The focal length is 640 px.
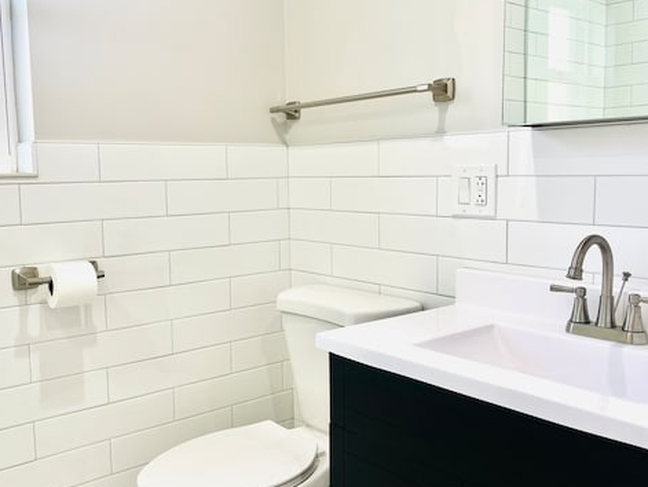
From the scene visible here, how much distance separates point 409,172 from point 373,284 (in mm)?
333

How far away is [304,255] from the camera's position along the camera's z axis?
6.63 ft

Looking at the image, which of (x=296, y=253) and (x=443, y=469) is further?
(x=296, y=253)

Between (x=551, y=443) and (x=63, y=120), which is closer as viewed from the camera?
(x=551, y=443)

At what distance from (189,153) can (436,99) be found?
0.70m

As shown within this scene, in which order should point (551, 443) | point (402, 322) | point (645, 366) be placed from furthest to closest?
point (402, 322) → point (645, 366) → point (551, 443)

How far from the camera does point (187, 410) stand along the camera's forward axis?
72.9 inches

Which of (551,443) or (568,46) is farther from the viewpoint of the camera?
(568,46)

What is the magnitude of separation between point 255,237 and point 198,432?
24.1 inches

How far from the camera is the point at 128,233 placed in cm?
169

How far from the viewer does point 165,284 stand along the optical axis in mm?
1776

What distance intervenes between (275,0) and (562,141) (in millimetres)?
1067

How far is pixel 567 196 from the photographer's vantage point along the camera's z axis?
138cm

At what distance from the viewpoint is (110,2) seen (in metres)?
1.65

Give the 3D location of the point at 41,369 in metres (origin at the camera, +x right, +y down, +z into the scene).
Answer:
(-0.71, 0.32, 1.56)

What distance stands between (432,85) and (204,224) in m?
0.75

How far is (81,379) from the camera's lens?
1.63 metres

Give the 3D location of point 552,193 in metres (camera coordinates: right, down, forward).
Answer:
(0.49, -0.11, 1.40)

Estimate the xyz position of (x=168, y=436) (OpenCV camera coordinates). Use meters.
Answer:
(-0.45, 0.56, 1.82)

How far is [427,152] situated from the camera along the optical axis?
1637 mm

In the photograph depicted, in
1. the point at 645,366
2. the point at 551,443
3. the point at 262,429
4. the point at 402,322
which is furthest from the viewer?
the point at 262,429

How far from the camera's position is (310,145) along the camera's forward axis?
197cm

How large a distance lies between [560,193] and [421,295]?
0.46m
